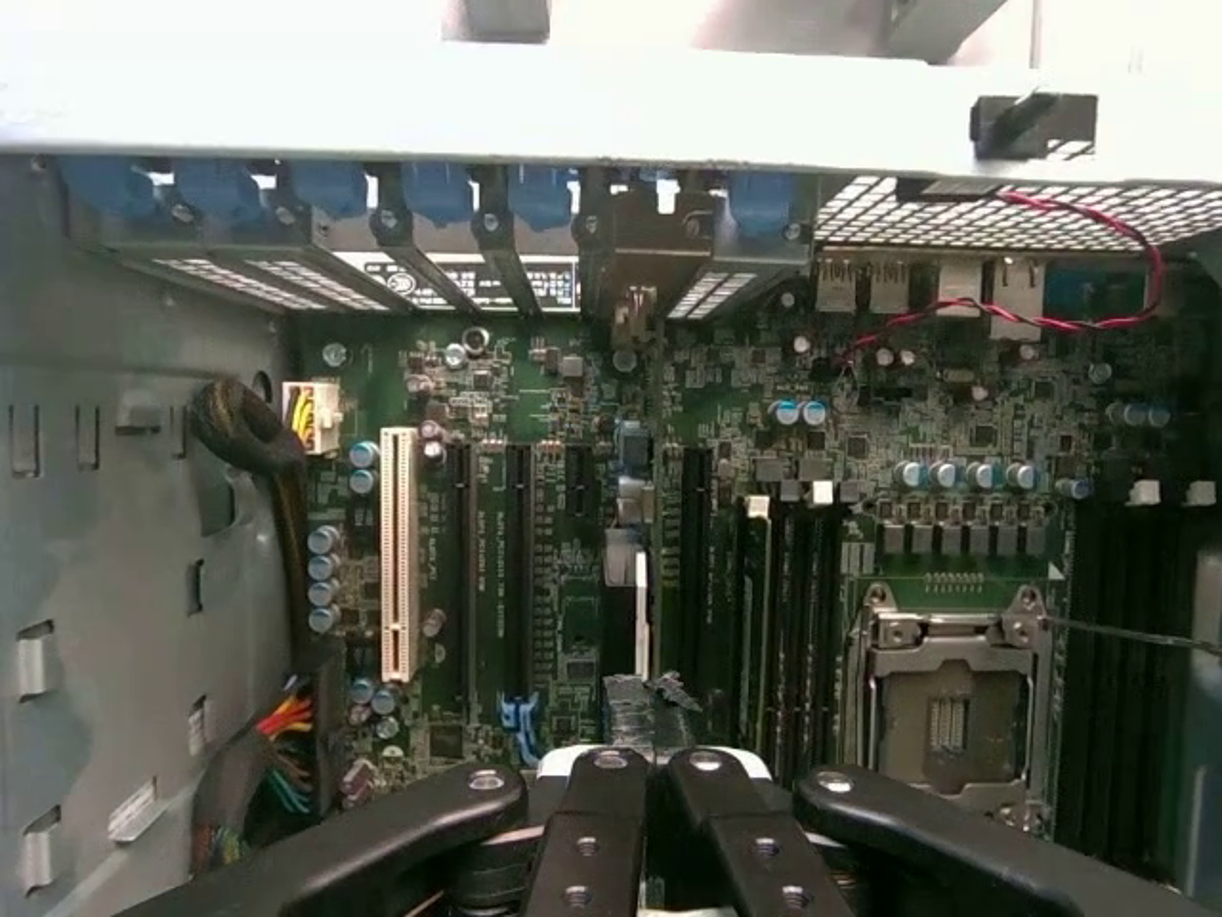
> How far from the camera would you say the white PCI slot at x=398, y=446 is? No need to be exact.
0.25 m, roughly.
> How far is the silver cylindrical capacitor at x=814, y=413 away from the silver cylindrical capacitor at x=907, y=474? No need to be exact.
Close to 0.04 m.
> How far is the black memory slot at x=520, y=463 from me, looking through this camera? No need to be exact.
I'd say 0.26 m.
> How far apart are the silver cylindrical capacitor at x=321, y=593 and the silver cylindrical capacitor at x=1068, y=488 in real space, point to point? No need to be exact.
Roughly 0.26 m.
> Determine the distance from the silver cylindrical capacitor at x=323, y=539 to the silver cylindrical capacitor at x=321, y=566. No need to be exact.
That's roughly 0.01 m.
